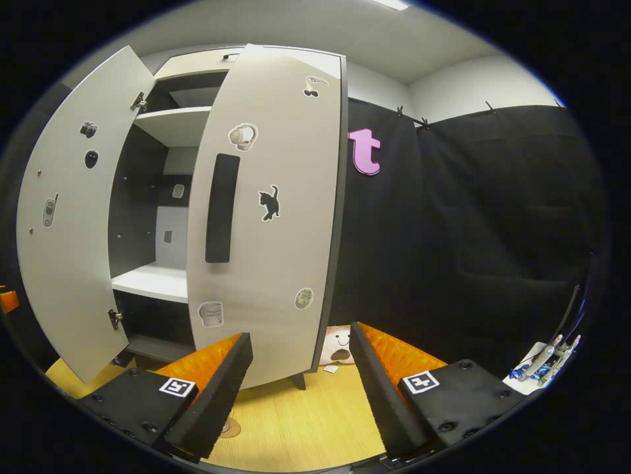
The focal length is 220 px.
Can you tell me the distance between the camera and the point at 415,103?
1.414 metres

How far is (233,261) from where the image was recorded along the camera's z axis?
0.301 m

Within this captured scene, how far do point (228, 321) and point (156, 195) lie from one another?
22.29 inches

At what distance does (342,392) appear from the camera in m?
0.446

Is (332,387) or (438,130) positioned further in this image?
(438,130)

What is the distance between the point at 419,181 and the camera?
103.2 cm

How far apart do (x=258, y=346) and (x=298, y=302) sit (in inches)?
4.97

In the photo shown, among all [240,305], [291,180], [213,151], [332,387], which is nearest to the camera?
[213,151]

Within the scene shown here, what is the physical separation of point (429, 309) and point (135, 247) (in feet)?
4.381

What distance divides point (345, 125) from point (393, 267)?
82.9 centimetres

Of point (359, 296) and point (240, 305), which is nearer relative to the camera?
point (240, 305)

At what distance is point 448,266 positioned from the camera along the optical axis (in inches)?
36.48

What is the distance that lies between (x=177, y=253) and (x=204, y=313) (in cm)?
46.5

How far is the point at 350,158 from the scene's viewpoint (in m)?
0.908

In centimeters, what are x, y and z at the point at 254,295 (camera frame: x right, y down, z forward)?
(-10.0, 11.0, 32.6)

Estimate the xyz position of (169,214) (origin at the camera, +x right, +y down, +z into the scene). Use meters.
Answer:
(-0.497, -0.091, 0.590)

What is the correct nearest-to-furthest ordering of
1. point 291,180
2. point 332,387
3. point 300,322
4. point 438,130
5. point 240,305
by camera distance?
point 240,305 → point 291,180 → point 300,322 → point 332,387 → point 438,130

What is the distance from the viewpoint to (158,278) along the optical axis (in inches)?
16.94

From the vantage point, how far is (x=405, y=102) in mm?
1441

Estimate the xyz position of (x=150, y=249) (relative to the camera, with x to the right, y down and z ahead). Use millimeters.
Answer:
(-557, 46, 550)

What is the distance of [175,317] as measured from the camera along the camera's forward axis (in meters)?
0.541

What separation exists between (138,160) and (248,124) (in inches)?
15.09

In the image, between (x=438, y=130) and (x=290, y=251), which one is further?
(x=438, y=130)
